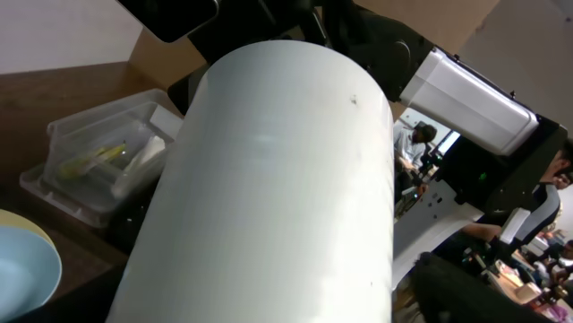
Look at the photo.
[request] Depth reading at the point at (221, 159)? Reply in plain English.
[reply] The point at (221, 159) sits about 2.5 inches away.
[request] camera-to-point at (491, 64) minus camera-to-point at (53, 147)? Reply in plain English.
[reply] Roughly 99.7 inches farther from the camera.
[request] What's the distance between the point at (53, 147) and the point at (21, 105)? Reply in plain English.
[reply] Straight line: 8.4 inches.
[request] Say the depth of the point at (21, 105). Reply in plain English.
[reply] Roughly 20.9 inches.
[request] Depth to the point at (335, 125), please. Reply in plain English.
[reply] Its depth is about 2.8 inches.
